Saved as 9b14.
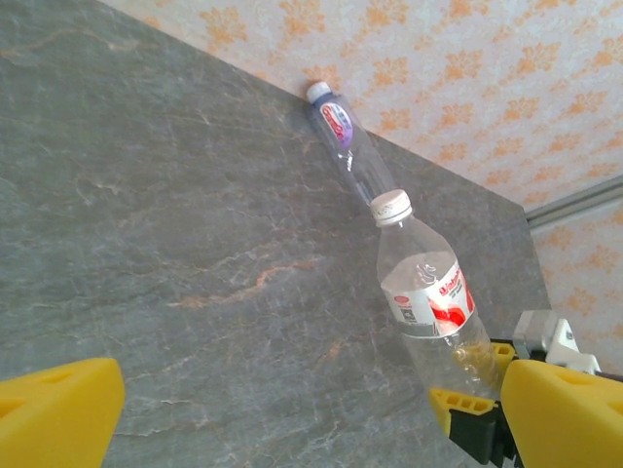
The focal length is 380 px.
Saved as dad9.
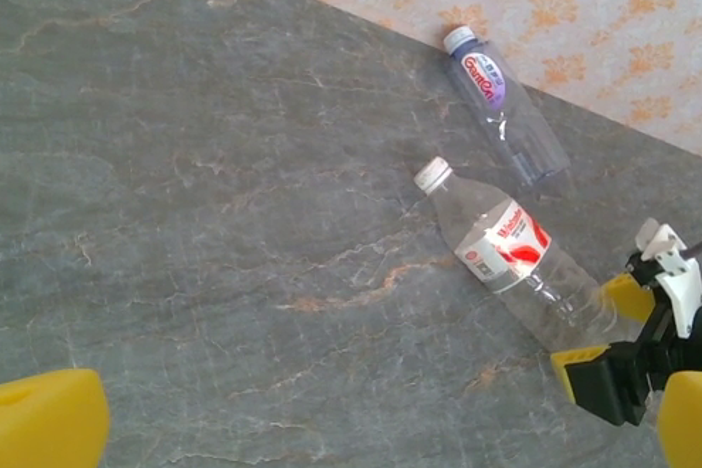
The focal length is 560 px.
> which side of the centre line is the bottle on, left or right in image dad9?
right
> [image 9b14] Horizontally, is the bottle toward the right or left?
right
